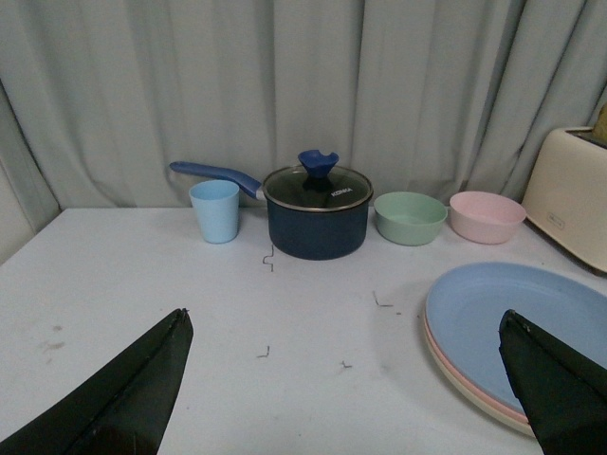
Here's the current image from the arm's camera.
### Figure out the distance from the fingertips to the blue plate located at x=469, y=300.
42.9cm away.

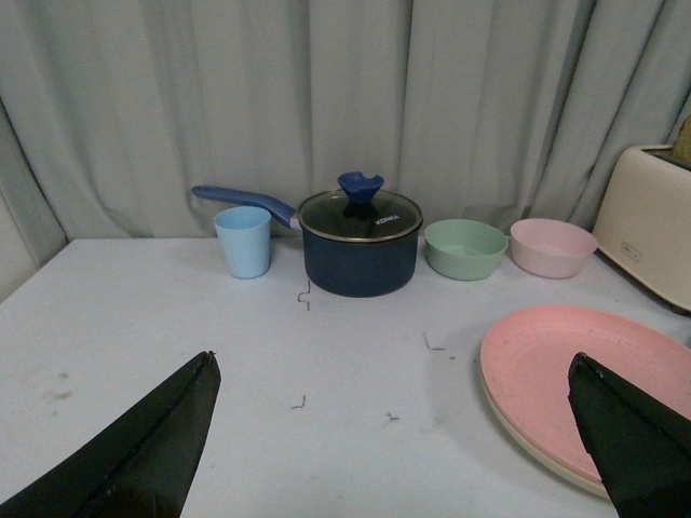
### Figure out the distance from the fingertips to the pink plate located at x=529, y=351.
41.9cm away.

